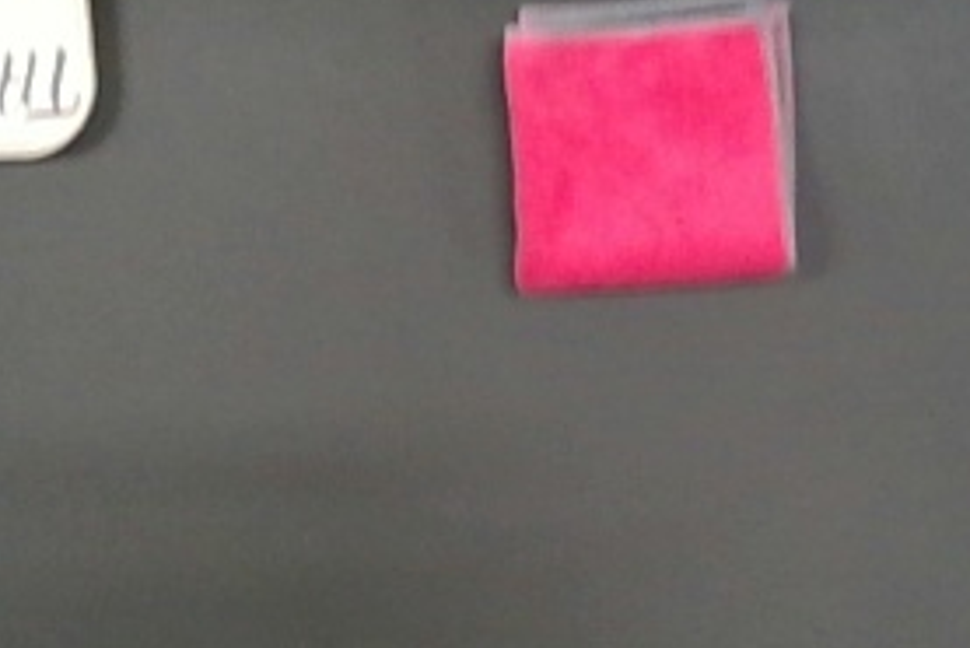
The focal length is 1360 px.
The real-world width of the pink cloth @ 653,148 is close to twelve centimetres.
The pink cloth @ 653,148 appears at a camera distance of fifty-seven centimetres.
